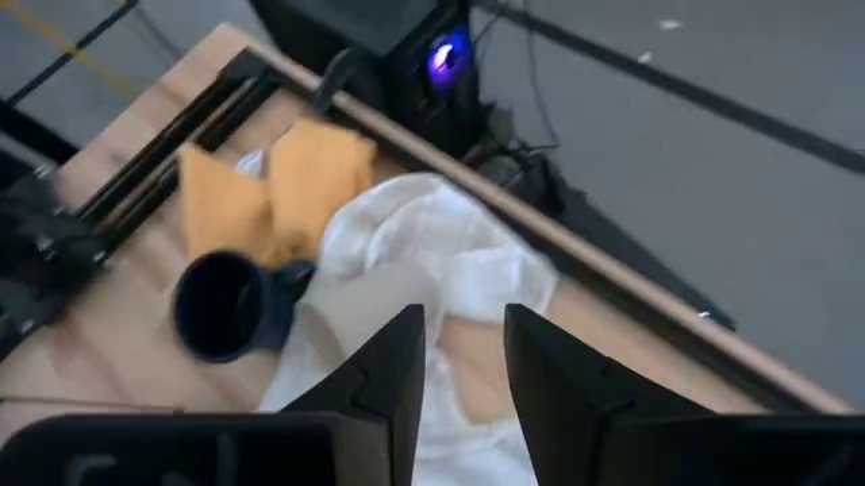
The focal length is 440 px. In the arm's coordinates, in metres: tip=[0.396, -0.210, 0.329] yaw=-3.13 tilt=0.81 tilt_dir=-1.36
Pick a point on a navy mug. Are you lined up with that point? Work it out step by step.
Navy mug: at (222, 309)
Where the gripper would land if lowered vertically: (512, 413)
Offset right in the image ≈ -0.273 m
Offset up in the image ≈ 0.094 m
Image right, in the arm's axes = (cos(yaw), sin(yaw)) = (cos(-3.13), sin(-3.13)) = (-1.000, -0.012)
Image up, in the arm's axes = (-sin(yaw), cos(yaw)) = (0.012, -1.000)
Move = offset right × image right + offset up × image up = -0.273 × (-1.000, -0.012) + 0.094 × (0.012, -1.000) = (0.274, -0.091) m
New position = tip + move = (0.396, -0.210) + (0.274, -0.091) = (0.670, -0.301) m
Length of the move = √(0.274² + (-0.091)²) = 0.289 m
Lined up (within 0.02 m)? 0.289 ≥ 0.02, so no
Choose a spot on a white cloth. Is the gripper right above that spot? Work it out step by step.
White cloth: at (433, 257)
Where the gripper would land if lowered vertically: (512, 413)
Offset right in the image ≈ -0.068 m
Offset up in the image ≈ 0.148 m
Image right, in the arm's axes = (cos(yaw), sin(yaw)) = (cos(-3.13), sin(-3.13)) = (-1.000, -0.012)
Image up, in the arm's axes = (-sin(yaw), cos(yaw)) = (0.012, -1.000)
Move = offset right × image right + offset up × image up = -0.068 × (-1.000, -0.012) + 0.148 × (0.012, -1.000) = (0.070, -0.147) m
New position = tip + move = (0.396, -0.210) + (0.070, -0.147) = (0.466, -0.357) m
Length of the move = √(0.070² + (-0.147)²) = 0.163 m
Lined up (within 0.02 m)? 0.163 ≥ 0.02, so no
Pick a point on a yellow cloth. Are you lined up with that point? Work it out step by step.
Yellow cloth: at (276, 189)
Where the gripper would land if lowered vertically: (512, 413)
Offset right in the image ≈ -0.234 m
Offset up in the image ≈ 0.226 m
Image right, in the arm's axes = (cos(yaw), sin(yaw)) = (cos(-3.13), sin(-3.13)) = (-1.000, -0.012)
Image up, in the arm's axes = (-sin(yaw), cos(yaw)) = (0.012, -1.000)
Move = offset right × image right + offset up × image up = -0.234 × (-1.000, -0.012) + 0.226 × (0.012, -1.000) = (0.237, -0.223) m
New position = tip + move = (0.396, -0.210) + (0.237, -0.223) = (0.633, -0.433) m
Length of the move = √(0.237² + (-0.223)²) = 0.325 m
Lined up (within 0.02 m)? 0.325 ≥ 0.02, so no
